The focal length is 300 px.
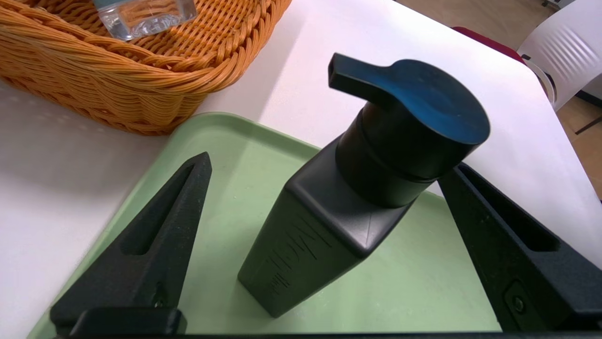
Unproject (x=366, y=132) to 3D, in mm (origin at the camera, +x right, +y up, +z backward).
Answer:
(18, 11, -85)

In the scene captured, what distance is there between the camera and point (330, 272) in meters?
0.098

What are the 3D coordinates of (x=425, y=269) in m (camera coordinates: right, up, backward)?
(0.088, -0.069, -0.213)

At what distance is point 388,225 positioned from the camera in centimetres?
9.3

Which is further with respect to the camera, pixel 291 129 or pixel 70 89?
pixel 291 129

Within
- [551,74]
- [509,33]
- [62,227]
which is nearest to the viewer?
[62,227]

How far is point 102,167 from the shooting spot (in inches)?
7.15

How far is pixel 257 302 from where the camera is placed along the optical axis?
165 millimetres

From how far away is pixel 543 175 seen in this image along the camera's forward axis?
13.19 inches

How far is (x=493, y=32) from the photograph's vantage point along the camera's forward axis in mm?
2452

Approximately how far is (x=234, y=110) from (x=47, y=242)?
0.146 m

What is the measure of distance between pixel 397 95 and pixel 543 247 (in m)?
0.056

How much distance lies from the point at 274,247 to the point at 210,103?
162 mm

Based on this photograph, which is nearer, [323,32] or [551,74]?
[323,32]

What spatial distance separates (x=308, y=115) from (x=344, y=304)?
6.19 inches

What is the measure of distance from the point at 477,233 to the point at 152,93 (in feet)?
0.471

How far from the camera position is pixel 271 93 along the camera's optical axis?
0.269 metres

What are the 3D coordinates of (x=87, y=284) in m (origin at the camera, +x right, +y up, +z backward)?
(-0.046, -0.025, -0.065)

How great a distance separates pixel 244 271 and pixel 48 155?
13.6cm

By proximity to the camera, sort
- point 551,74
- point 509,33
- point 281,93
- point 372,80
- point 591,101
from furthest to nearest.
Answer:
point 509,33
point 591,101
point 551,74
point 281,93
point 372,80

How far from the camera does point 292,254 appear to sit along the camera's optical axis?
108 mm

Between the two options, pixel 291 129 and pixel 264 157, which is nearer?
pixel 264 157

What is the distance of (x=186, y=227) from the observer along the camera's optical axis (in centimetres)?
9.6
